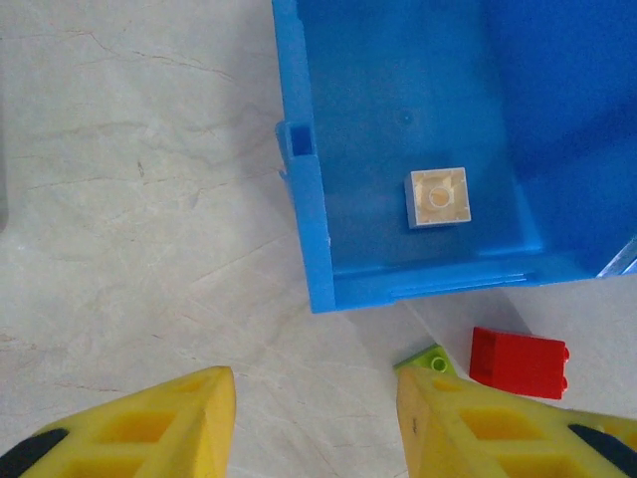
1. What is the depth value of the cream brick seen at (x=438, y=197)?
The camera is 226 mm from the cream brick seen at (x=438, y=197).
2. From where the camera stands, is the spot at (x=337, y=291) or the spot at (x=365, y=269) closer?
The nearer one is the spot at (x=337, y=291).
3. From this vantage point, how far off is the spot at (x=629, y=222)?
It's roughly 170 mm from the lens.
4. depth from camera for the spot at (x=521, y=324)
Looks like 243 mm.
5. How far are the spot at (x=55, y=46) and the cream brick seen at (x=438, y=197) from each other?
Around 272 mm, point to point.
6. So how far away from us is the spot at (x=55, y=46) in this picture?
About 262 mm from the camera.
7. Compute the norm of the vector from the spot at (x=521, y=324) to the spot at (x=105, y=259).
My estimate is 266 mm.
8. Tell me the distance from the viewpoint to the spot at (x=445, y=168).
Its depth is about 250 mm.
